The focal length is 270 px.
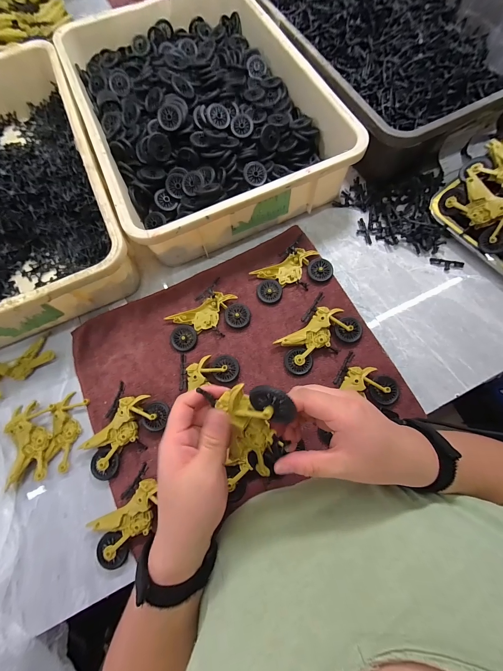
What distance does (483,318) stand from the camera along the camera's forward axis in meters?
0.396

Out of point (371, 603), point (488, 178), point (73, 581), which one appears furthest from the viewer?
point (488, 178)

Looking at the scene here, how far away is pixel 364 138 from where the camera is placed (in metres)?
0.377

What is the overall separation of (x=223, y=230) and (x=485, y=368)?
0.417 m

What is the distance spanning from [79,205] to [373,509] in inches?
21.88

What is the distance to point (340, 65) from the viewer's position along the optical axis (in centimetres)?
49.4

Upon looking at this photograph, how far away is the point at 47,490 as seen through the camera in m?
0.352

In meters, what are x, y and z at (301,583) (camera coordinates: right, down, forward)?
(0.038, 0.185, 0.203)

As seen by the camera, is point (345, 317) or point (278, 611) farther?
point (345, 317)

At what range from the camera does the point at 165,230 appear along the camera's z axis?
0.348 m

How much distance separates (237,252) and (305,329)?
17.1cm

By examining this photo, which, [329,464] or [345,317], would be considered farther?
[345,317]

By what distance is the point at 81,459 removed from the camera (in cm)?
36.3

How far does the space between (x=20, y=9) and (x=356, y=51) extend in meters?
0.707

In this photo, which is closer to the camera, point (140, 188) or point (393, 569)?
point (393, 569)

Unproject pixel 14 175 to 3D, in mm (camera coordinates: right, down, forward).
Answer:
(-374, -252, 430)

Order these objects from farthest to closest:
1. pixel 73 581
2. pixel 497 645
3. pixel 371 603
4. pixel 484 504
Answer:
1. pixel 73 581
2. pixel 484 504
3. pixel 371 603
4. pixel 497 645

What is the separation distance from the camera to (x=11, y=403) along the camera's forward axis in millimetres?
389

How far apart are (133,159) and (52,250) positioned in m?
0.201

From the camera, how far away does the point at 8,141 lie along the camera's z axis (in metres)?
0.545

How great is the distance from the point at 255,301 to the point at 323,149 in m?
0.294

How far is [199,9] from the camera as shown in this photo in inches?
21.23

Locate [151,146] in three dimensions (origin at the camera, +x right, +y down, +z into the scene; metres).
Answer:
(-0.154, -0.291, 0.421)
